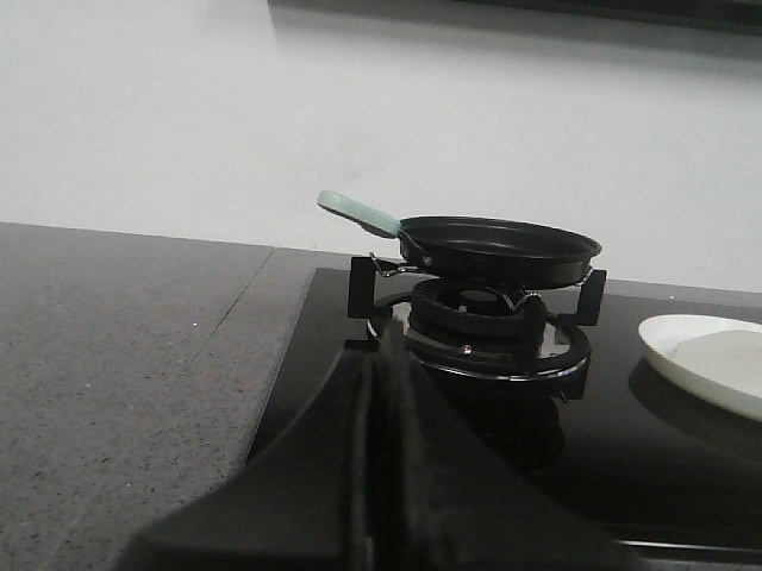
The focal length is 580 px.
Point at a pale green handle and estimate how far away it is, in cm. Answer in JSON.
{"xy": [357, 213], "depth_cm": 41.0}
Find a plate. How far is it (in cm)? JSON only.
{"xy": [685, 344], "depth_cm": 49.6}
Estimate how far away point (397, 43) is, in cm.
68.0
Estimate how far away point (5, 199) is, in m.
0.721
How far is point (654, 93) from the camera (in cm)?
70.3
